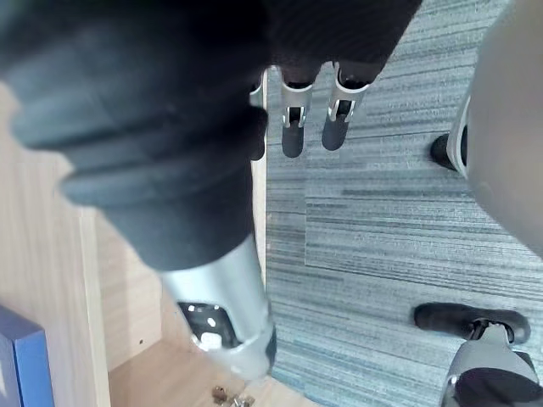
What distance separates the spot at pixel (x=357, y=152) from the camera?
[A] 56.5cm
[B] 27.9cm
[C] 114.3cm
A
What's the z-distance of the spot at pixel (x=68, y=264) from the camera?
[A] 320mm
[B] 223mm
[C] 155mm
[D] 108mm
A
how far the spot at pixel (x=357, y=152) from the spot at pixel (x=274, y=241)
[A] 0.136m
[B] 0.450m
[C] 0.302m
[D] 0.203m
C
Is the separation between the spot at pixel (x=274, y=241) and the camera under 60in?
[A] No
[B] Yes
B
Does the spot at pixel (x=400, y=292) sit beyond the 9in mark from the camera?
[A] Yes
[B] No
A
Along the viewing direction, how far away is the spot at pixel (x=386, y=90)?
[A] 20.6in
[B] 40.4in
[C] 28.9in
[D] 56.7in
A
